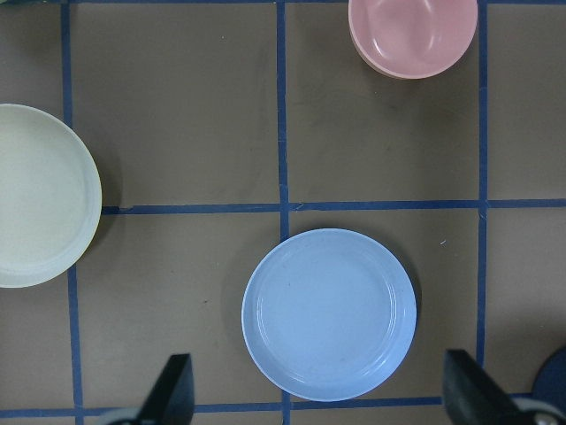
How far does pixel x=85, y=208 lie from the point of view of this shot, in inches? Tell me briefly.
=> Somewhere near 18.4 in.
How far from the camera would you say pixel x=67, y=411 is, in inches? Tell me briefly.
=> Estimated at 19.2 in.
Quick one: depth of pixel x=60, y=222, in inches? Tell me briefly.
=> Approximately 18.5 in.
How far is pixel x=468, y=346 from where the picture was taken, in inches? Tell me briefly.
=> Roughly 19.7 in from the viewpoint.
In this picture, how far from the camera is pixel x=371, y=141, in inches? Answer in a sentence.
=> The depth is 19.1 in.
Say the depth of pixel x=389, y=371. Report lengths in inches. Tell me briefly.
=> 19.0 in, roughly.
